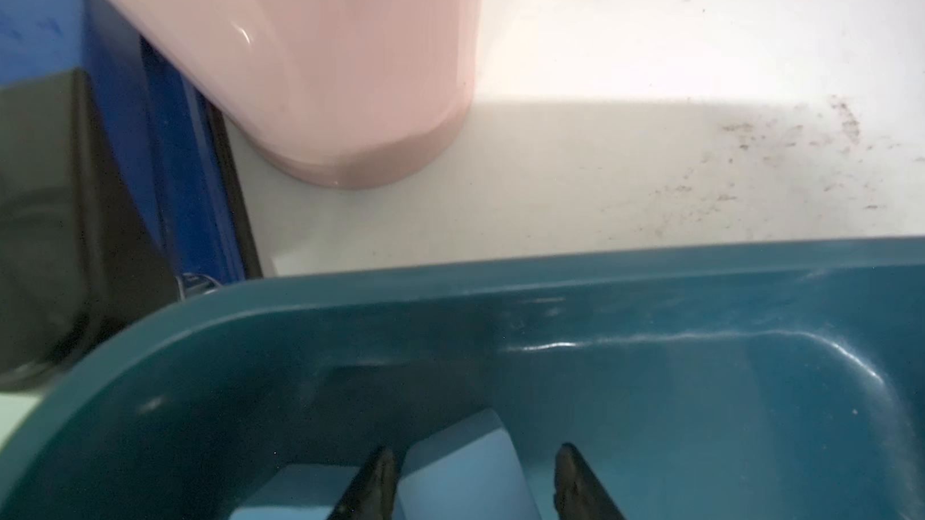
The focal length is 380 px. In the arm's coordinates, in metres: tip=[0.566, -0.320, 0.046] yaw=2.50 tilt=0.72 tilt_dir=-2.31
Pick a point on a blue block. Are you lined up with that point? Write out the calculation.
Blue block: at (469, 516)
Spot straight below the gripper: (478, 465)
Offset right in the image ≈ -0.002 m
Offset up in the image ≈ -0.011 m
Image right, in the arm's axes = (cos(yaw), sin(yaw)) = (cos(2.50), sin(2.50)) = (-0.801, 0.598)
Image up, in the arm's axes = (-sin(yaw), cos(yaw)) = (-0.598, -0.801)
Move = offset right · image right + offset up · image up = -0.002 · (-0.801, 0.598) + (-0.011) · (-0.598, -0.801) = (0.008, 0.008) m
Goal = tip + move = (0.566, -0.320) + (0.008, 0.008) = (0.574, -0.312) m
Length of the move = √(0.008² + 0.008²) = 0.011 m
Lined up (within 0.02 m)? 0.011 < 0.02, so yes
